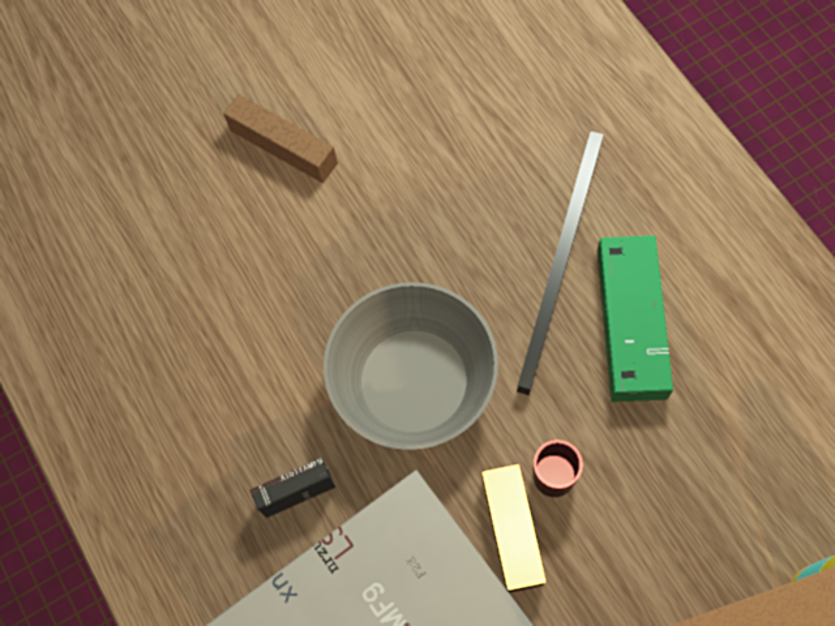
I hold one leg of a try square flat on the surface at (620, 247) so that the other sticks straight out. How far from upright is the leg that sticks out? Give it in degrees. 0°
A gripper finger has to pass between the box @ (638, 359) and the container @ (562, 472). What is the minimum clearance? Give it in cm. 5.2cm
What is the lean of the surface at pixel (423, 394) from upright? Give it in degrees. 90°
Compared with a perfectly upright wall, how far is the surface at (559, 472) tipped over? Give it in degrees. 90°
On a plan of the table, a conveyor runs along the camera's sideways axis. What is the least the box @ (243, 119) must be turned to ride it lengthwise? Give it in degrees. 33°
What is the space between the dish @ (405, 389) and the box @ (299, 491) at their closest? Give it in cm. 2.9cm
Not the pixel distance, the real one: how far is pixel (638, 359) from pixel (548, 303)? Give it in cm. 7.6cm
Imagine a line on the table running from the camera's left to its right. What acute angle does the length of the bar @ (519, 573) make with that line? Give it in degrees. 79°
